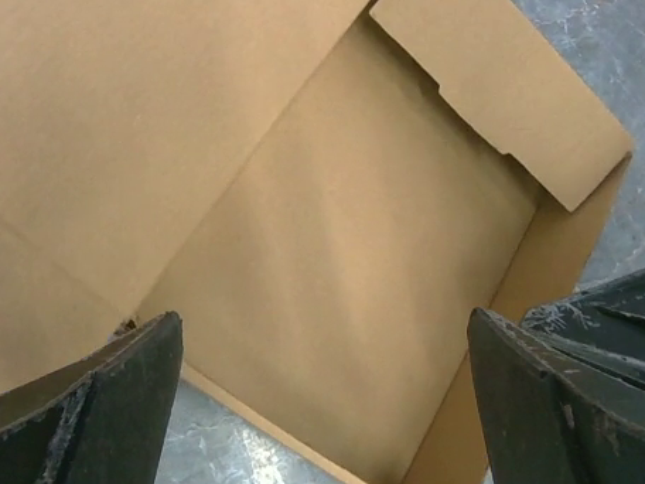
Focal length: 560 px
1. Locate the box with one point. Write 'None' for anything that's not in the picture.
(82, 101)
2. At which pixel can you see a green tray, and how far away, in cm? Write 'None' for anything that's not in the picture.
None
